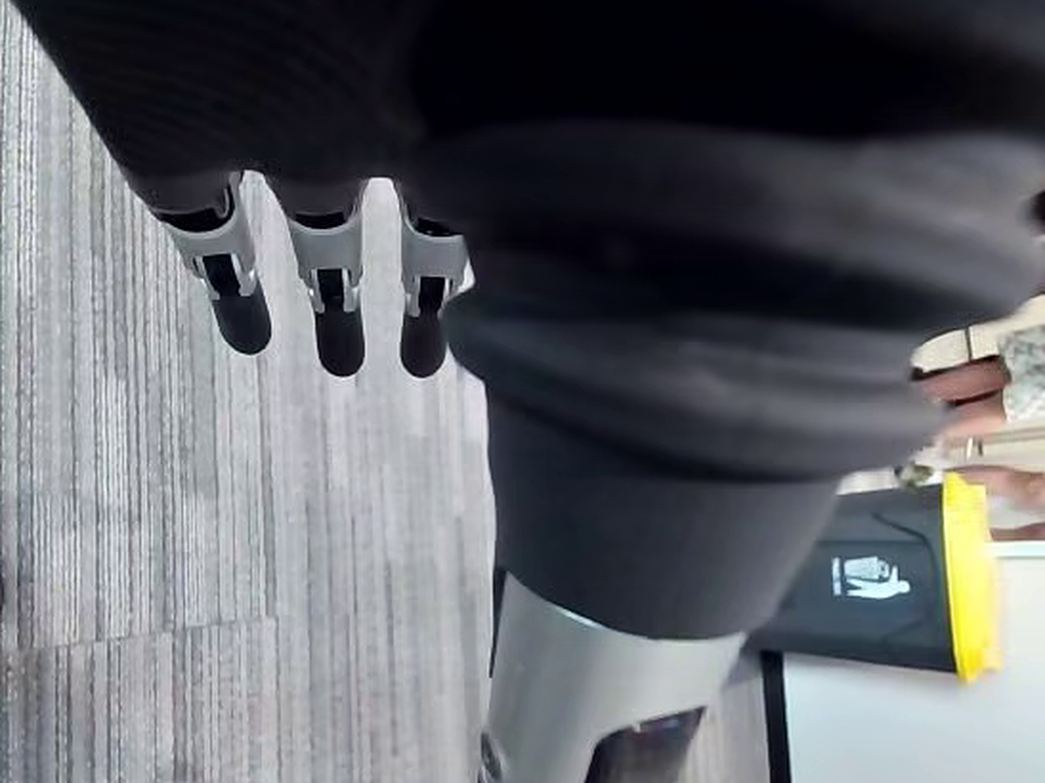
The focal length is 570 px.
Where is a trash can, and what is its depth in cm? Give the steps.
Position in the image: (895, 587)
Opposite edges: (874, 661), (899, 489)
Size in the image = √((899 - 874)² + (661 - 489)²) = 174 px
Physical size ≈ 34.7 cm
Depth = focal length · physical size / size in the image = 570 · 34.7 / 174 = 113.7 cm
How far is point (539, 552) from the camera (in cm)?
7.0
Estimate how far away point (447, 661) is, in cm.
67.0
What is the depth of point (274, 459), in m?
0.54
